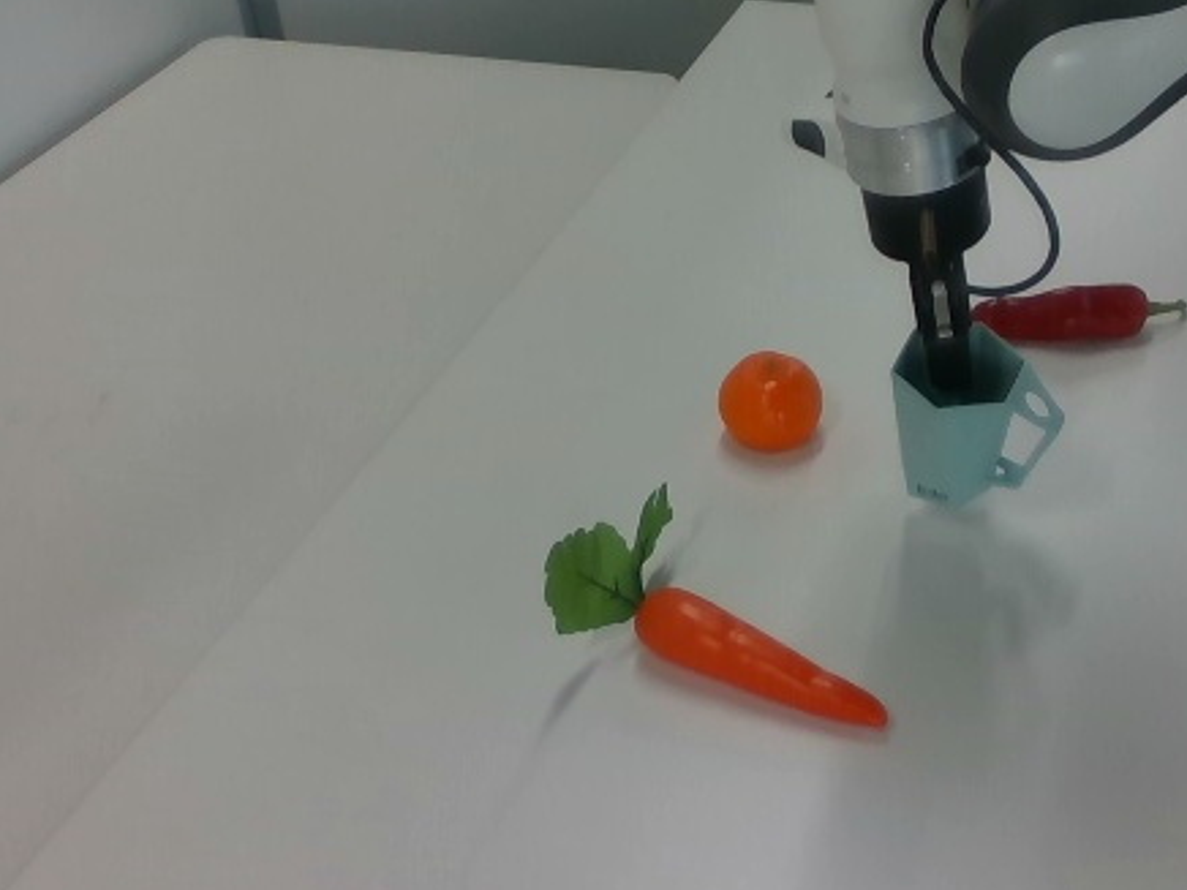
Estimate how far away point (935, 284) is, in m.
1.00
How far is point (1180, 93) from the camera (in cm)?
82.0
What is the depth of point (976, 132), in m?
0.94
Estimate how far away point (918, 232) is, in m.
0.98
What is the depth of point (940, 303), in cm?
100.7
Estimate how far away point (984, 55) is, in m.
0.82
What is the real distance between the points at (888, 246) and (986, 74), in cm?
18.8
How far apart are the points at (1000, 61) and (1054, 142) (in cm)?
5.1
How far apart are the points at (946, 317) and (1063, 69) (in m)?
0.23
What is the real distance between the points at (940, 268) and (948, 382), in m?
0.11
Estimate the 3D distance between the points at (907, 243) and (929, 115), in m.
0.09
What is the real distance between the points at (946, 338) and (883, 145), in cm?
13.0
